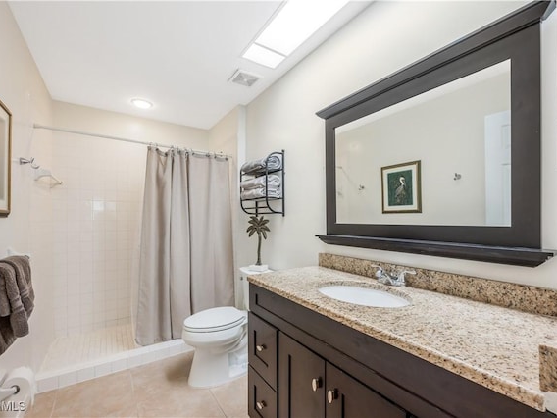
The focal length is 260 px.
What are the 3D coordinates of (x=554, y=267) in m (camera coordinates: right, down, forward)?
(0.88, 0.19, 0.86)

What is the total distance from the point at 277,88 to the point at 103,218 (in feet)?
7.16

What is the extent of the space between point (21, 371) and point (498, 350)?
169cm

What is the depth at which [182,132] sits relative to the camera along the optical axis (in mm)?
3129

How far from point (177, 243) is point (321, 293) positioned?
1663 millimetres

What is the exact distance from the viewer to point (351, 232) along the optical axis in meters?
1.50

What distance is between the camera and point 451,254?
1.07 m

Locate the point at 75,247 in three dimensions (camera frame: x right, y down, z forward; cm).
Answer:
(-201, 38, 253)

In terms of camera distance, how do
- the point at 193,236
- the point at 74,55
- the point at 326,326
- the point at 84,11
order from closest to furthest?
1. the point at 326,326
2. the point at 84,11
3. the point at 74,55
4. the point at 193,236

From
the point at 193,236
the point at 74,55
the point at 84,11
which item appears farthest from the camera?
the point at 193,236

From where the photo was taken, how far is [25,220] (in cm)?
163

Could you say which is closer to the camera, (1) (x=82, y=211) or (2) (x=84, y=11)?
(2) (x=84, y=11)

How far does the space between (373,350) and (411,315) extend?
0.18 m

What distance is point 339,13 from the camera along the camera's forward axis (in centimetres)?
148

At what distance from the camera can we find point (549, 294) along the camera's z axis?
86 cm

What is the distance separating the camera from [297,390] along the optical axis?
1.10 m

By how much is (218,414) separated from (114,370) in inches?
38.3

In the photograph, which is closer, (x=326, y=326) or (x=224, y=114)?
(x=326, y=326)

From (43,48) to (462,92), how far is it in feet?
8.04

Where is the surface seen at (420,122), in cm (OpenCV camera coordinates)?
(65, -40, 122)

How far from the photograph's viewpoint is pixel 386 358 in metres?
0.76

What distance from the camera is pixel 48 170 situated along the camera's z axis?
2.14 meters

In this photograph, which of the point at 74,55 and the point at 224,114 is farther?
the point at 224,114
